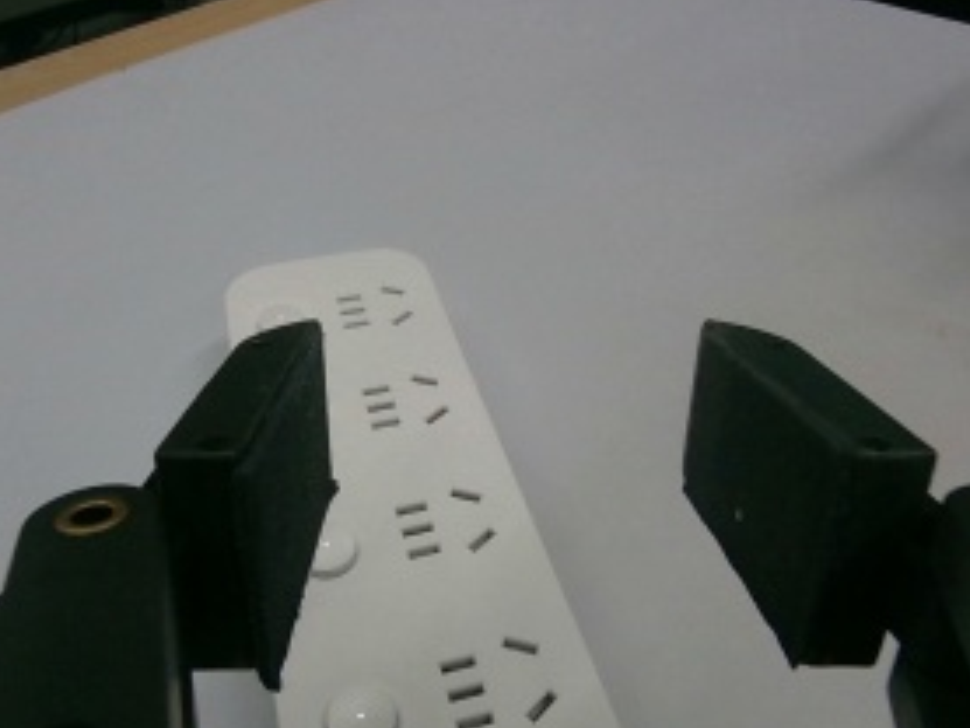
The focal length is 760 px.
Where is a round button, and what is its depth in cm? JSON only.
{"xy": [362, 719], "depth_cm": 15.9}
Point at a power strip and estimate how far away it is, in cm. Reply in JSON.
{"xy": [446, 715], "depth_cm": 16.0}
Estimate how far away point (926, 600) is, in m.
0.076
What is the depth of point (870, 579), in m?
0.080
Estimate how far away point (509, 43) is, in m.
0.466
